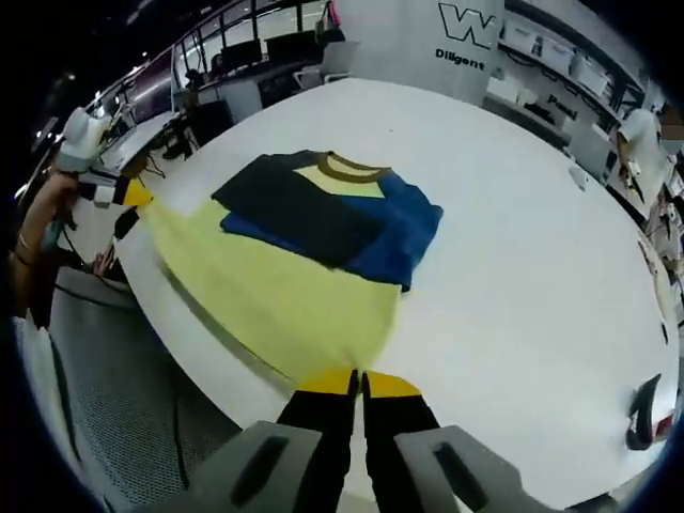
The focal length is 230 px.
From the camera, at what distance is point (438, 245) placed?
0.933 feet

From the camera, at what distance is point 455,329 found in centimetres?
22.5

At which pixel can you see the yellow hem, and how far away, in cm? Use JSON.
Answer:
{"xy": [278, 305], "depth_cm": 23.6}

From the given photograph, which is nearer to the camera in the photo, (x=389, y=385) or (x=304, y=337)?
(x=389, y=385)

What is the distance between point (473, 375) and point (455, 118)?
2.380ft

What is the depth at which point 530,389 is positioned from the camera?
0.584 ft

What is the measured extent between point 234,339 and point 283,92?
2.35m

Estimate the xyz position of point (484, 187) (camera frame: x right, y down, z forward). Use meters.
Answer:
(0.247, -0.152, 0.358)

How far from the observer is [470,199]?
337mm

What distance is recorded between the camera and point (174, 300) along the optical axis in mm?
239

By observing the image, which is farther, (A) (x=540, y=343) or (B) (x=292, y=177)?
(B) (x=292, y=177)

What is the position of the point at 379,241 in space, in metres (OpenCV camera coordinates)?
(0.032, -0.033, 0.281)

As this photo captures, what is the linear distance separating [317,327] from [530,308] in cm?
27.6

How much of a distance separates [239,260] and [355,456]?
266mm

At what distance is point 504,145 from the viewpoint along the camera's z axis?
0.48 m

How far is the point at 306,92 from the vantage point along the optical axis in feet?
2.27

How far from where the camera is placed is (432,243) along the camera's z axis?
0.29 metres

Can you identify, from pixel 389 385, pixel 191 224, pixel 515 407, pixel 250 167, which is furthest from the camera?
pixel 250 167
